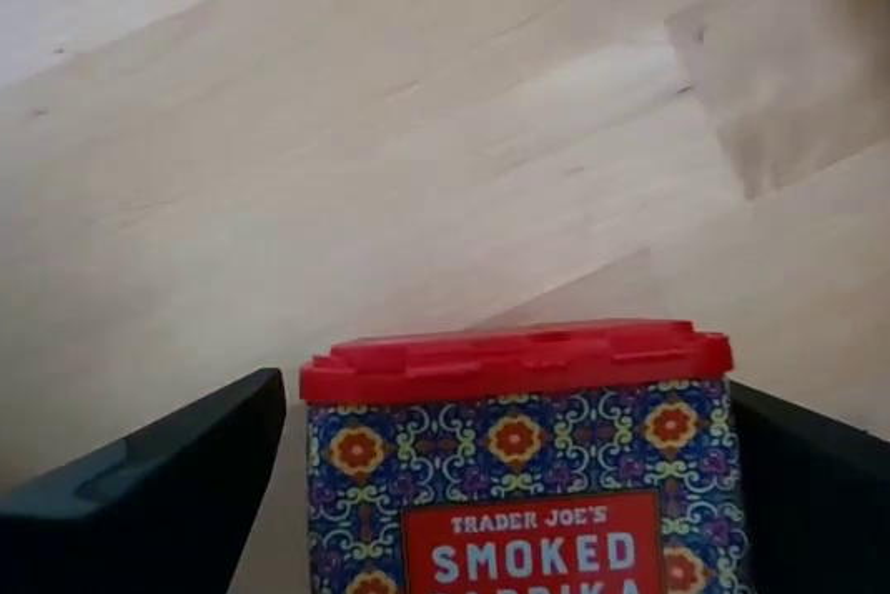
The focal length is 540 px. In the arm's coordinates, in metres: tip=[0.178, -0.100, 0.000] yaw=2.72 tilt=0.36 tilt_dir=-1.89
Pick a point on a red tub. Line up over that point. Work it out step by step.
Red tub: pixel (516, 485)
Going straight down, the gripper lands at: (486, 393)
Error right in the image ≈ 0.002 m
Error up in the image ≈ -0.008 m
Image right, in the arm's axes = (cos(yaw), sin(yaw)) = (cos(2.72), sin(2.72)) = (-0.912, 0.409)
Image up, in the arm's axes = (-sin(yaw), cos(yaw)) = (-0.409, -0.912)
Move = error right * image right + error up * image up = 0.002 * (-0.912, 0.409) + (-0.008) * (-0.409, -0.912) = (0.001, 0.008) m
Target = tip + move = (0.178, -0.100) + (0.001, 0.008) = (0.179, -0.092) m
Length of the move = sqrt(0.001^2 + 0.008^2) = 0.008 m
Lined up before moving (within 0.02 m)? 0.008 < 0.02, so yes
